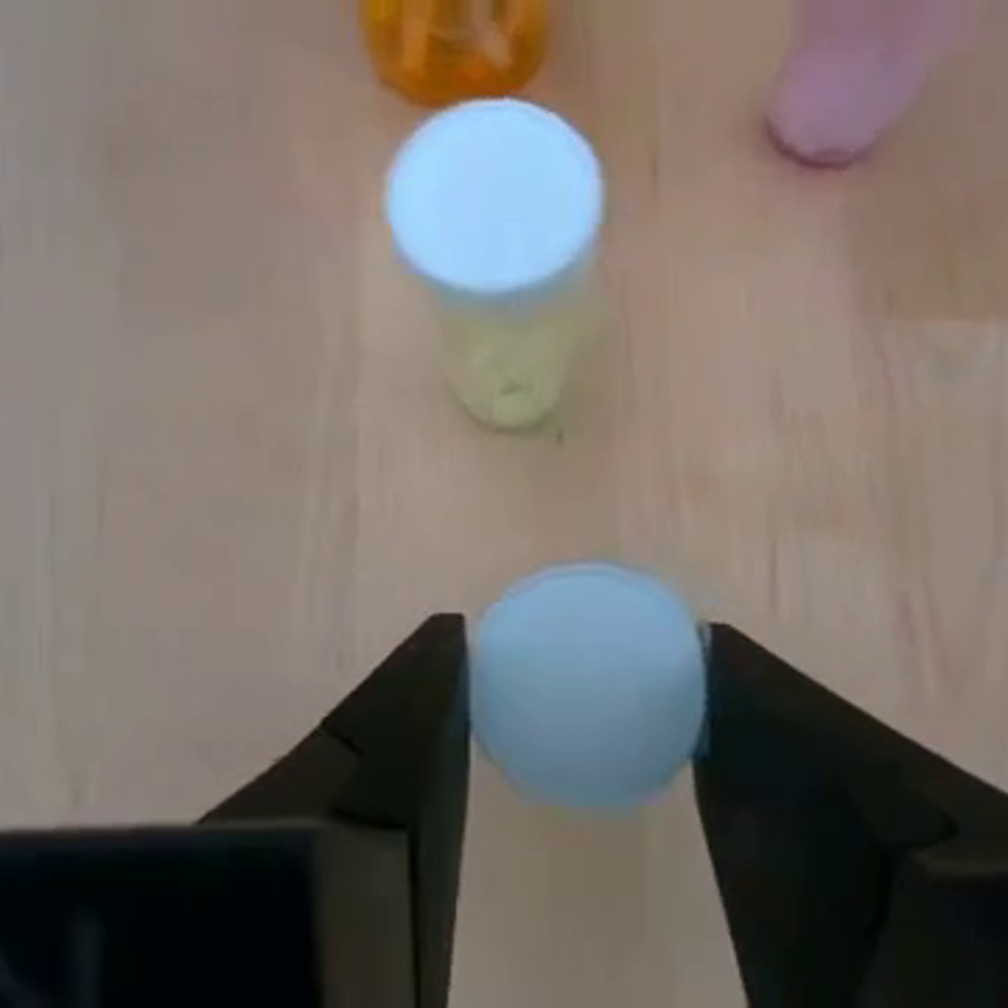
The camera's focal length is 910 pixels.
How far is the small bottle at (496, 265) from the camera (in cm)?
10.5
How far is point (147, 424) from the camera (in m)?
0.17
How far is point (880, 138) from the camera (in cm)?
17.8
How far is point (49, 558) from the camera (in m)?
0.17
